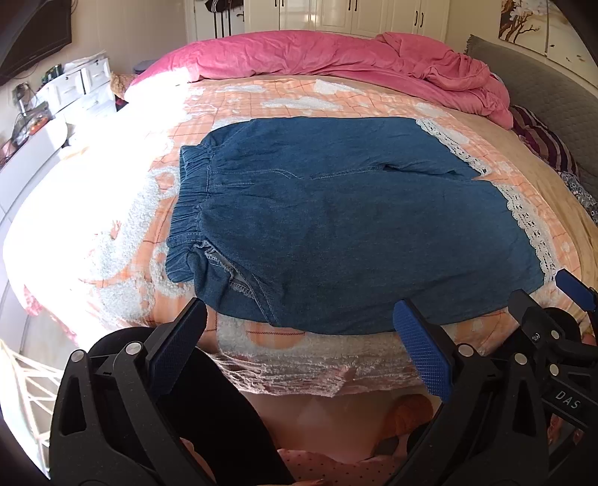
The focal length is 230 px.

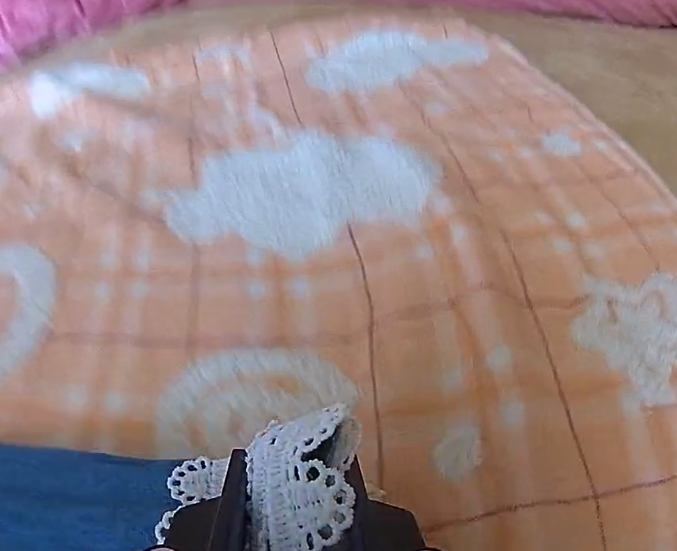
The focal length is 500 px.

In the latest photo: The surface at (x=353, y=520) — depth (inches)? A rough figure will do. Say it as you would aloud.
Three inches.

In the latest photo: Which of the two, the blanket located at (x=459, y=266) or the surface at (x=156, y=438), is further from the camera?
The blanket located at (x=459, y=266).

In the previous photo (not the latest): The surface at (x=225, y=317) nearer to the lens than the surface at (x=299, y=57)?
Yep.

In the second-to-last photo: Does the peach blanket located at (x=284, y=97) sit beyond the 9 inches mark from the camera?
Yep.

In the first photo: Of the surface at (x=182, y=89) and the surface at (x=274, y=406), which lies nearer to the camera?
The surface at (x=274, y=406).

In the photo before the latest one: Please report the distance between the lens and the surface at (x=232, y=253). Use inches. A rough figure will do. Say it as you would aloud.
Seven inches.

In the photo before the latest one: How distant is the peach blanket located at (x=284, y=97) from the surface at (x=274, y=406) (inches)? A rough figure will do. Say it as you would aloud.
Thirty-one inches.

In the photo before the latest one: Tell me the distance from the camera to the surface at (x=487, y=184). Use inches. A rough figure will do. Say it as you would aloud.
Eleven inches.

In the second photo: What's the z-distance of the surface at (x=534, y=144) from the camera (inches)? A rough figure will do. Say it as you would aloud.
Ten inches.

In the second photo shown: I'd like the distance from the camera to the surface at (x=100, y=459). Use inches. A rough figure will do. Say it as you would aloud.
Six inches.

